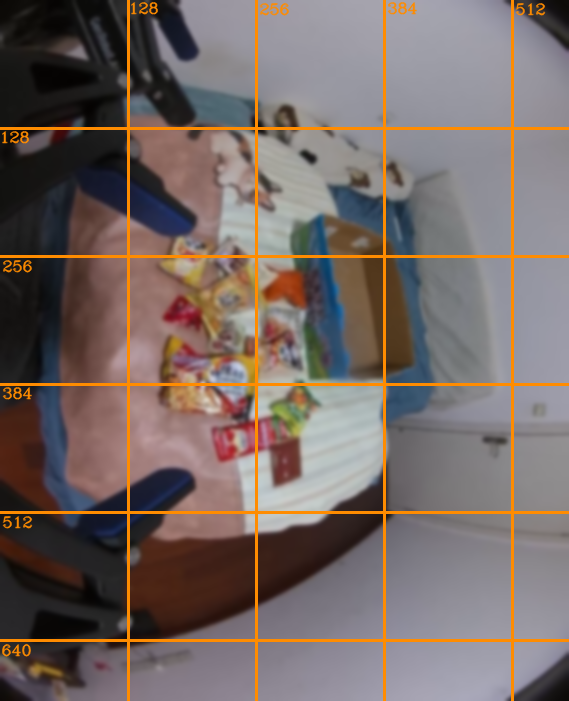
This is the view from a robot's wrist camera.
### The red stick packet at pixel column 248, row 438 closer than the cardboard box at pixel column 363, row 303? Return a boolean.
true

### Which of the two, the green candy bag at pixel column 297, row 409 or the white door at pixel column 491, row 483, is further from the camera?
white door

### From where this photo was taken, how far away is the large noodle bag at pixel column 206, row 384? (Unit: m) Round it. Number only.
0.44

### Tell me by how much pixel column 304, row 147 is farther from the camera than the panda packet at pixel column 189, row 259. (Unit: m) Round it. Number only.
0.53

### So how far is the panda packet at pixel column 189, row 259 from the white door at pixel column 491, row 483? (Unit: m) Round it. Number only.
2.15

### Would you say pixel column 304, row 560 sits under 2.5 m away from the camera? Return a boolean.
true

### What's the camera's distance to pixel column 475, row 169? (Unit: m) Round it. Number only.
1.23

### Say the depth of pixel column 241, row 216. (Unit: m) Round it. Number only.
0.53

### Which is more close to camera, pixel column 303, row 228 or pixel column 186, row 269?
pixel column 186, row 269

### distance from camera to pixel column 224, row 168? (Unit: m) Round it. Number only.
0.50

